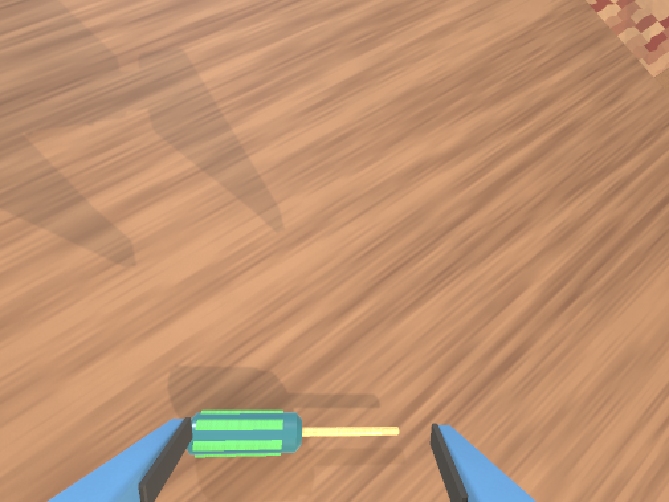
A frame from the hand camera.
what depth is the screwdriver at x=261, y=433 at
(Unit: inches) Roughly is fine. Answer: Roughly 6 in.
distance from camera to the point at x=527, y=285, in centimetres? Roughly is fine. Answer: Roughly 22 cm.
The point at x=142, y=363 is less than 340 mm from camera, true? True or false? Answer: True.
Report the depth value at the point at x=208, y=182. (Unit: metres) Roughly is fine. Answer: Roughly 0.20 m.
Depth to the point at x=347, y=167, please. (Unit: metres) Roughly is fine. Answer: Roughly 0.22 m.
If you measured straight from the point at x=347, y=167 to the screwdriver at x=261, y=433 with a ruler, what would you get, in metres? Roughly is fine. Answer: Roughly 0.17 m.
